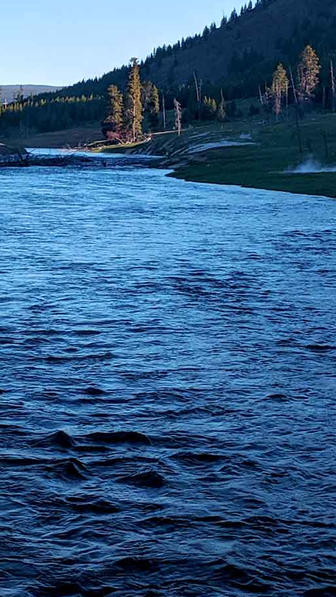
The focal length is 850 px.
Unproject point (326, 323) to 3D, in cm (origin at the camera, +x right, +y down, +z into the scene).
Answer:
(467, 76, 2553)

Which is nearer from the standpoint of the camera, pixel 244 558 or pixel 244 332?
pixel 244 558

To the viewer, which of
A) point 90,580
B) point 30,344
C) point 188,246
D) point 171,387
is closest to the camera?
point 90,580

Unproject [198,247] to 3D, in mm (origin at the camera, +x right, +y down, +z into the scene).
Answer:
(1548, -2575, 43798)

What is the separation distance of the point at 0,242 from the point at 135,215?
691 inches

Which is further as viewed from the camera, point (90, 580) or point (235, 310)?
point (235, 310)

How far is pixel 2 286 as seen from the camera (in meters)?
32.2

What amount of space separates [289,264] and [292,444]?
905 inches

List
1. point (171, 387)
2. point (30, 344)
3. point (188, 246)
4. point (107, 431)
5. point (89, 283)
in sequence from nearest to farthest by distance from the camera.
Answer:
point (107, 431) < point (171, 387) < point (30, 344) < point (89, 283) < point (188, 246)

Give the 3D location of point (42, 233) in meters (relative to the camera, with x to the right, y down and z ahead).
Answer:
(-7.37, -3.80, 50.12)

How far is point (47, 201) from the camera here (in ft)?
244

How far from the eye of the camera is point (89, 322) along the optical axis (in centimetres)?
2602

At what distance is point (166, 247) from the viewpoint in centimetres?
4387

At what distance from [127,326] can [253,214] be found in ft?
121

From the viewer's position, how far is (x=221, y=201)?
7288cm

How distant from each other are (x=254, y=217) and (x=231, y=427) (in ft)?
143

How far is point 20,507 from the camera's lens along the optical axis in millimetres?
12363

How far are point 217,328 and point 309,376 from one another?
572 centimetres

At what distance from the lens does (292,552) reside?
36.1 ft

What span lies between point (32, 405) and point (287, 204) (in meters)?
53.6

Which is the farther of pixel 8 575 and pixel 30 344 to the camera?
pixel 30 344

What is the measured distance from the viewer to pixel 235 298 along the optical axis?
29.6 m

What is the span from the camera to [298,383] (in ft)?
62.6
